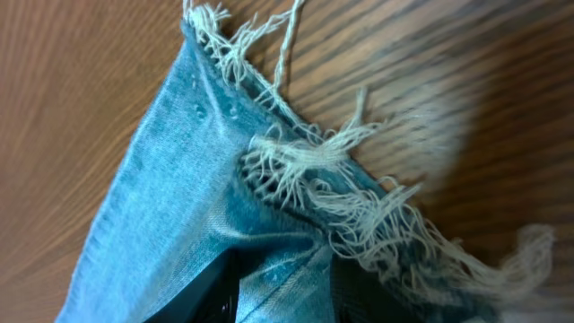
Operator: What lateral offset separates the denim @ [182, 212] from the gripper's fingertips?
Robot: 46mm left
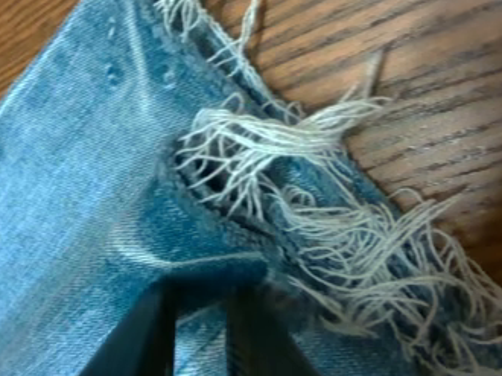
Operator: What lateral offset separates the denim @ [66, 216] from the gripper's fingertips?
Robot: 35mm left
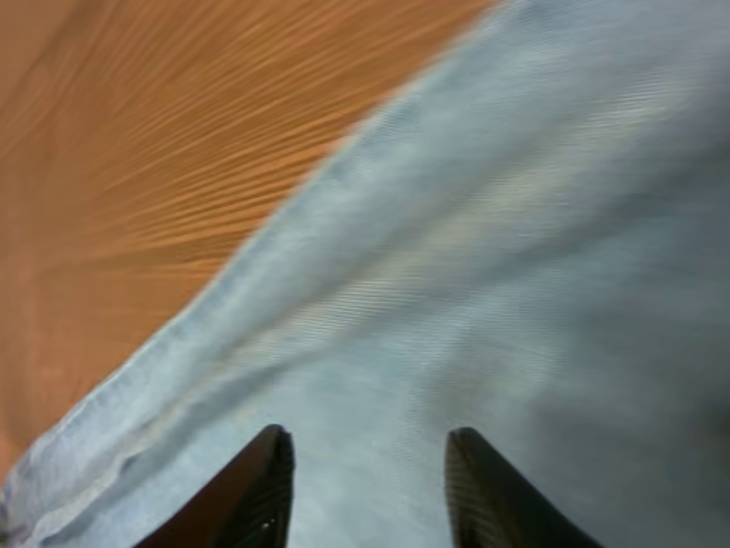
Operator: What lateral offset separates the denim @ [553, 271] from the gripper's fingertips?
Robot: 45mm right
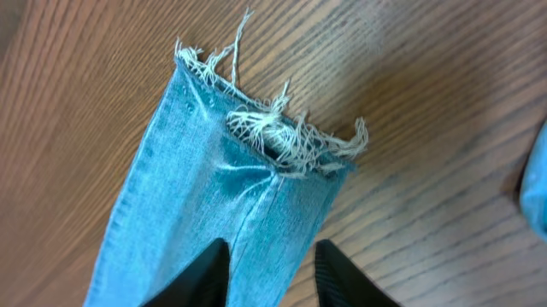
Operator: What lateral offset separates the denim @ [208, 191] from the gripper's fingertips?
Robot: 45mm left
